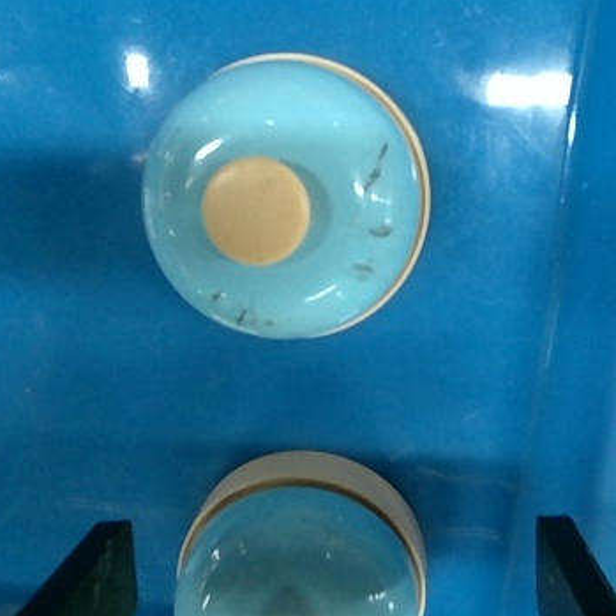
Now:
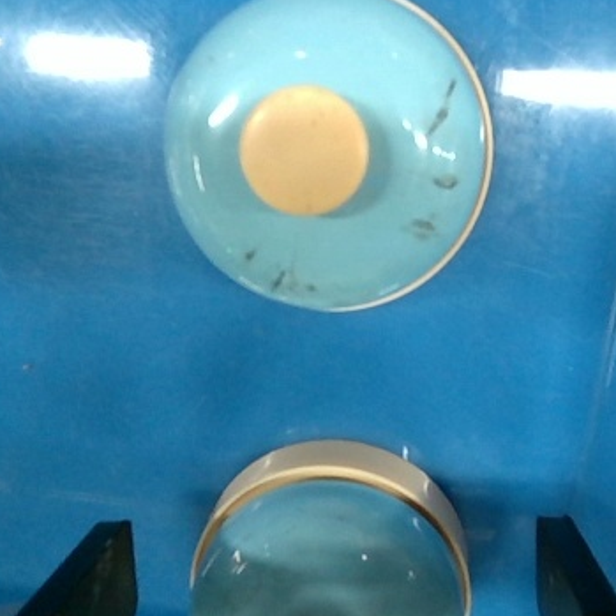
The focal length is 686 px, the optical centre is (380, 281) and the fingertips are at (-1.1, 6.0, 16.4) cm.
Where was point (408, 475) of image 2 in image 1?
[363, 478]
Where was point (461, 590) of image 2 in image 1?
[415, 579]
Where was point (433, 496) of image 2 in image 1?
[386, 495]
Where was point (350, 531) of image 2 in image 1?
[313, 531]
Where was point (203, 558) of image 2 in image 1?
[187, 558]
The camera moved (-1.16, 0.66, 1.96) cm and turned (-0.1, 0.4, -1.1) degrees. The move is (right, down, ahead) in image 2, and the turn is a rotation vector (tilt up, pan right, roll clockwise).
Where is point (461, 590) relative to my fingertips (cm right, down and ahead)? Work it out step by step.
Same point in image 1: (415, 579)
Lens distortion: small
Without the rotation = (415, 579) rotated by (0.1, -0.4, 1.1) degrees = (404, 578)
Disparity in x = 404 - 461 = -57 px
Pixels from centre = 404 - 380 = 24 px
Depth = (focal length * move right - pixels from centre * move ahead) / disparity = (686 * (-1.16) - 24 * 1.96) / (-57) = (-795.76 - 47.04) / (-57) = -842.8 / (-57) = 14.8 cm
Right of the camera = (x - centre x) * depth / focal length = (461 - 380) * 14.8 / 686 = 1.7 cm
Down from the camera = (y - centre y) * depth / focal length = (590 - 281) * 14.8 / 686 = 6.7 cm
From the fingertips = (right, down, depth) - fingertips = (1.7, 6.7, 14.8) - (-1.1, 6.0, 16.4) = (2.8, 0.7, -1.6) cm
Between the fingers? maybe
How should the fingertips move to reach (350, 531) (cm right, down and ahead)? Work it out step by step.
Same point in image 1: (313, 531)
Lens distortion: small
Without the rotation = (313, 531) rotated by (0.1, -0.4, 1.1) degrees = (303, 528)
Disparity in x = 303 - 350 = -47 px
Pixels from centre = 303 - 380 = -77 px
Depth = (focal length * move right - pixels from centre * move ahead) / disparity = (686 * (-1.16) - (-77) * 1.96) / (-47) = (-795.76 - (-150.92)) / (-47) = -644.84 / (-47) = 13.7 cm
Right of the camera = (x - centre x) * depth / focal length = (350 - 380) * 13.7 / 686 = -0.6 cm
Down from the camera = (y - centre y) * depth / focal length = (531 - 281) * 13.7 / 686 = 5.0 cm
From the fingertips = (right, down, depth) - fingertips = (-0.6, 5.0, 13.7) - (-1.1, 6.0, 16.4) = (0.5, -1.0, -2.7) cm
Between the fingers? maybe
